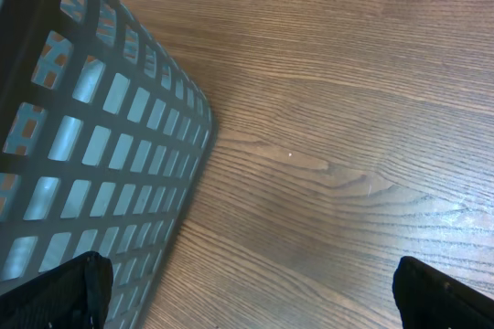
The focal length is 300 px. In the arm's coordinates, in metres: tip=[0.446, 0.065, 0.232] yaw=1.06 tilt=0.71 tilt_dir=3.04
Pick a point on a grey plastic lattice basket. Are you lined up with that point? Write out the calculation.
Grey plastic lattice basket: at (87, 122)
Going straight down, the gripper lands at: (319, 235)
Offset right in the picture ≈ -0.115 m
Offset up in the picture ≈ 0.072 m
Picture right, in the arm's axes = (cos(yaw), sin(yaw)) = (cos(1.06), sin(1.06)) = (0.489, 0.872)
Picture up, in the arm's axes = (-sin(yaw), cos(yaw)) = (-0.872, 0.489)
Move = offset right × picture right + offset up × picture up = -0.115 × (0.489, 0.872) + 0.072 × (-0.872, 0.489) = (-0.119, -0.065) m
Goal = tip + move = (0.446, 0.065) + (-0.119, -0.065) = (0.327, 0.000) m
Distance to move = √((-0.119)² + (-0.065)²) = 0.136 m
Lined up (within 0.02 m)? 0.136 ≥ 0.02, so no
